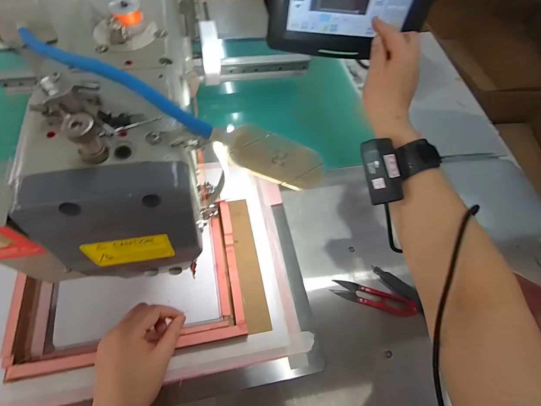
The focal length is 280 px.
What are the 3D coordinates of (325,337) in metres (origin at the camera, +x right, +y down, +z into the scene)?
(0.072, 0.180, 0.374)

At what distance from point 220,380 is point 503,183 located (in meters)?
0.835

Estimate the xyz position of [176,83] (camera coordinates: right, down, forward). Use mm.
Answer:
(-76, -95, 228)

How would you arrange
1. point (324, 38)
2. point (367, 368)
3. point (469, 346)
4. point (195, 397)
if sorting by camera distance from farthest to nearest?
point (324, 38) → point (367, 368) → point (195, 397) → point (469, 346)

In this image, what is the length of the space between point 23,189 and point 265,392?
12.93 inches

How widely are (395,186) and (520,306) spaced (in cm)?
15.0

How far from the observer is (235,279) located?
385mm

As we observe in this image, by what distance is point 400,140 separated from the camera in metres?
0.341

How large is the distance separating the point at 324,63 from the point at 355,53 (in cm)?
17.7

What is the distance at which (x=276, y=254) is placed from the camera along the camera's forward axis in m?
0.423

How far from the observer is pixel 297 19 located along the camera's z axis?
39.2 cm

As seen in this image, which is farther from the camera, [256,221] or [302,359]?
[256,221]

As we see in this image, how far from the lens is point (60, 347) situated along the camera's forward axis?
33.9cm

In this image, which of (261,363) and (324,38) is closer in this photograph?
(261,363)

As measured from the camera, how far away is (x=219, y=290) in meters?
0.389

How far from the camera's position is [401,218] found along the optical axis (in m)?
0.334

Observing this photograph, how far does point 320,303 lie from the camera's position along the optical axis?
15.61 inches

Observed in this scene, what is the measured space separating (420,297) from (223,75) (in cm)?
50.7

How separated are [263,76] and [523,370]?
0.577 metres

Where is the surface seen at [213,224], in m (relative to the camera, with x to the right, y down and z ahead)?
(-0.089, 0.035, 0.437)

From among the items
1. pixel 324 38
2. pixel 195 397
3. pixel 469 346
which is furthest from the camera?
pixel 324 38

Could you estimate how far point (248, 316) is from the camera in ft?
1.238

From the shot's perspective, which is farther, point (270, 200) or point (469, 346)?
point (270, 200)
